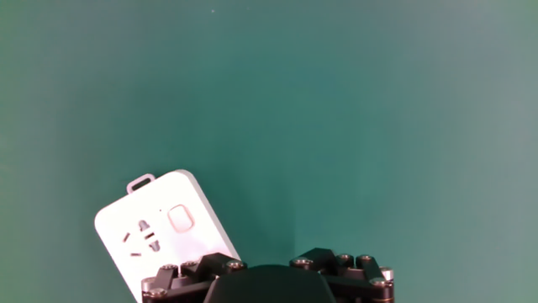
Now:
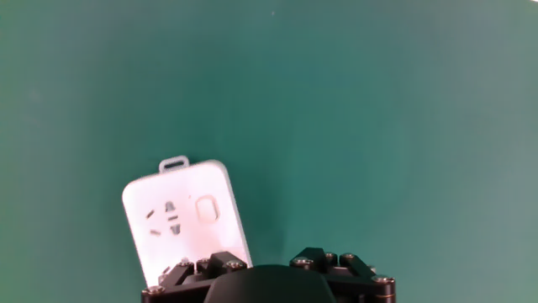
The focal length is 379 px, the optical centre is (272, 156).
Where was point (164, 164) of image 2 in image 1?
[131, 186]
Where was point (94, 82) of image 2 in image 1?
[48, 121]
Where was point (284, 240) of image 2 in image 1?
[268, 234]
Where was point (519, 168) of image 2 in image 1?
[480, 111]
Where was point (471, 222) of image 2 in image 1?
[447, 174]
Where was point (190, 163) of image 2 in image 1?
[156, 178]
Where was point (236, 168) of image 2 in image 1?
[205, 174]
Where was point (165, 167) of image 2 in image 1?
[132, 189]
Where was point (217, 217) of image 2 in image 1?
[193, 223]
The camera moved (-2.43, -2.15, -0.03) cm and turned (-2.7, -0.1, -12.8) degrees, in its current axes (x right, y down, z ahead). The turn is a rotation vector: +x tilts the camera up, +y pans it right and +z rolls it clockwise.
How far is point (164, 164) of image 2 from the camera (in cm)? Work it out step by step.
In image 1: (131, 186)
Lens distortion: small
Without the rotation = (131, 186) rotated by (2.7, 0.1, 12.8) degrees = (131, 136)
Disparity in x = 131 − 164 = -33 px
Pixels from centre = 131 − 272 = -141 px
Depth = (focal length × move right − pixels from centre × move ahead) / disparity = (379 × (-2.43) − (-141) × (-0.03)) / (-33) = (-920.97 − 4.23) / (-33) = -925.2 / (-33) = 28.0 cm
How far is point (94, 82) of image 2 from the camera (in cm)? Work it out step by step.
In image 1: (48, 121)
Lens distortion: small
Without the rotation = (48, 121) rotated by (2.7, 0.1, 12.8) degrees = (62, 54)
Disparity in x = 62 − 94 = -32 px
Pixels from centre = 62 − 272 = -210 px
Depth = (focal length × move right − pixels from centre × move ahead) / disparity = (379 × (-2.43) − (-210) × (-0.03)) / (-32) = (-920.97 − 6.3) / (-32) = -927.27 / (-32) = 29.0 cm
